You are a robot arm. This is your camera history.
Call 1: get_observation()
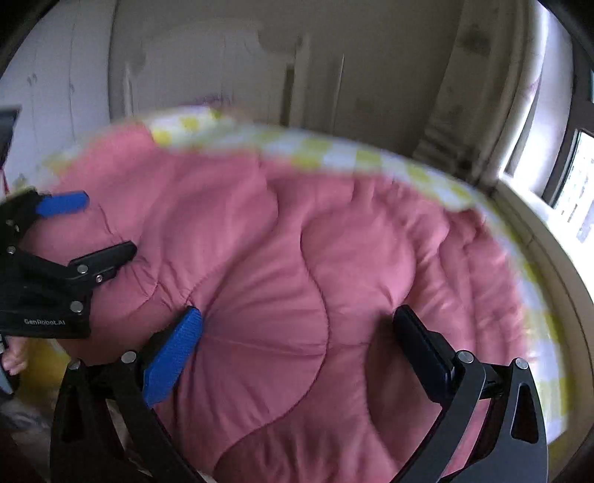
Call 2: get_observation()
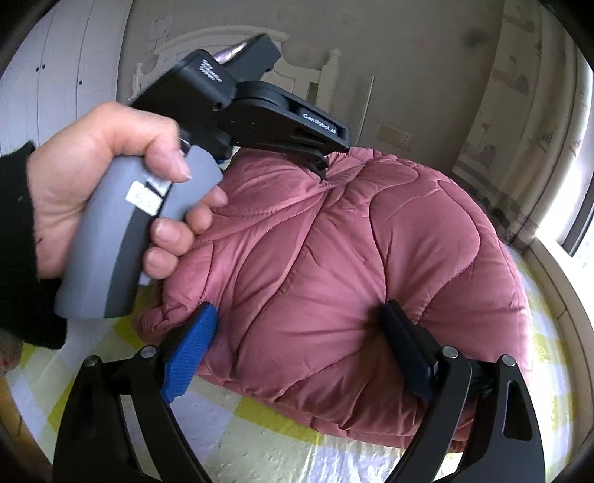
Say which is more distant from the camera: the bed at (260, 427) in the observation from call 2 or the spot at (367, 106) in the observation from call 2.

The spot at (367, 106) in the observation from call 2.

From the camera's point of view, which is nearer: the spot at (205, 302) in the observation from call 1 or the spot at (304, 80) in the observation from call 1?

The spot at (205, 302) in the observation from call 1.

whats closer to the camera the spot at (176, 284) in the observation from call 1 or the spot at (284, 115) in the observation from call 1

The spot at (176, 284) in the observation from call 1.

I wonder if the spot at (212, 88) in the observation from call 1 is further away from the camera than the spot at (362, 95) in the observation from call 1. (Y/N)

Y.

